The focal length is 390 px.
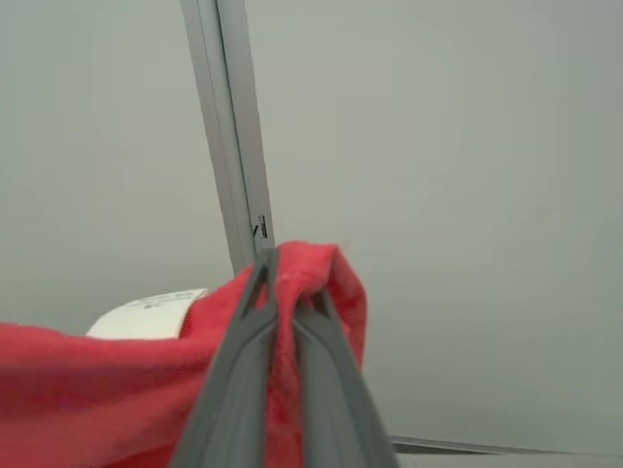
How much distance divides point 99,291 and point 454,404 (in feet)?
2.032

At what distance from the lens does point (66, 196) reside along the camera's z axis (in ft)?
1.788

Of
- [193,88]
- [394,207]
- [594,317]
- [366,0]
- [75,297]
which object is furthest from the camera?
[75,297]

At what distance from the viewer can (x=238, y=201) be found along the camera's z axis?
0.533 m

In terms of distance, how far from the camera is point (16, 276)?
61.4 cm

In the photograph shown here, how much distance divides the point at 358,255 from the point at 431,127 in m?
0.193

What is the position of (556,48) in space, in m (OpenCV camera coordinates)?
(0.259, -0.196, 0.415)

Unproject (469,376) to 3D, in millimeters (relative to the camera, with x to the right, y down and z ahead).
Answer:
(251, 228, 619)

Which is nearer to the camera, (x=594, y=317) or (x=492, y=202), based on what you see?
(x=492, y=202)

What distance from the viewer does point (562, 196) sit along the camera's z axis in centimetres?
48.5

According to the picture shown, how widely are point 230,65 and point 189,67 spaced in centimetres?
5.0

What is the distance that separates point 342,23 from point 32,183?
19.15 inches

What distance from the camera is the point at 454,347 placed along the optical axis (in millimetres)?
598

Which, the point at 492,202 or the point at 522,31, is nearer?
the point at 522,31

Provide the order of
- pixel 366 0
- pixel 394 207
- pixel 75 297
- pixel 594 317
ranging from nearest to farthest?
pixel 366 0
pixel 394 207
pixel 594 317
pixel 75 297

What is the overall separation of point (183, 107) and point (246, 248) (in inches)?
8.33

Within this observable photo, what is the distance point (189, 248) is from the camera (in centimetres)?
56.5

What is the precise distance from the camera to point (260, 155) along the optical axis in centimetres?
49.9

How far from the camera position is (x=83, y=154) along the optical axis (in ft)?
1.692

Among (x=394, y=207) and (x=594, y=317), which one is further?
(x=594, y=317)

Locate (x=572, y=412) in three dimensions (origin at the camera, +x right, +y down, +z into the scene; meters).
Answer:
(0.424, 0.291, 0.628)

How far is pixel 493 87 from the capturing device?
0.439 metres

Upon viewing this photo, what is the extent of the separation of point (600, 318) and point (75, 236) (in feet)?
2.570
